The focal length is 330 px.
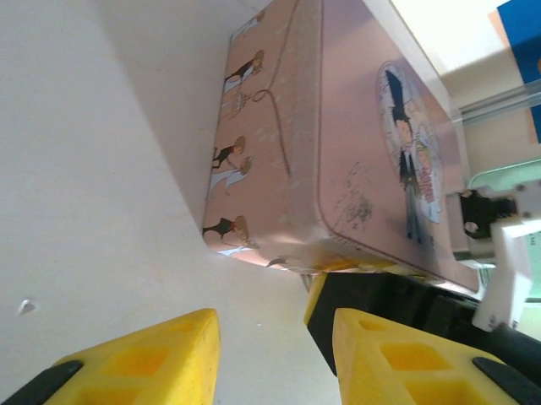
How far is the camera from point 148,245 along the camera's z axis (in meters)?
0.174

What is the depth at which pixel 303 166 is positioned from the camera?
151 millimetres

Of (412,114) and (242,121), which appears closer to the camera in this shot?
(242,121)

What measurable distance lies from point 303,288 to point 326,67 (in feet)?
0.530

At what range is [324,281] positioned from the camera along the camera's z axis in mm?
192

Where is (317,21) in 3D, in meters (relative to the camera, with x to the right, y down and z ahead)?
(0.024, -0.095, 0.174)

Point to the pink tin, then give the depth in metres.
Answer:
(355, 135), 0.175 metres

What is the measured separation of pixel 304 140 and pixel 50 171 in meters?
0.116

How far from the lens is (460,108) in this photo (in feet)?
2.770

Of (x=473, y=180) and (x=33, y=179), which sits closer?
(x=33, y=179)

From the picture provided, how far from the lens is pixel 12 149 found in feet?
0.455

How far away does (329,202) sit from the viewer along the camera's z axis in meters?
0.145

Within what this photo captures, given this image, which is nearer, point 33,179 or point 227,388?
point 33,179

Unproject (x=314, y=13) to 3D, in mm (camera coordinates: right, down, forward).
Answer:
(24, -101, 177)

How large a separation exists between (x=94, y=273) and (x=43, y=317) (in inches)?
1.00

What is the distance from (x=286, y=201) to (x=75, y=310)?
10.5cm

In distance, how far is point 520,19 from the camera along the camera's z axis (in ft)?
2.000

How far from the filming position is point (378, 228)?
0.172m
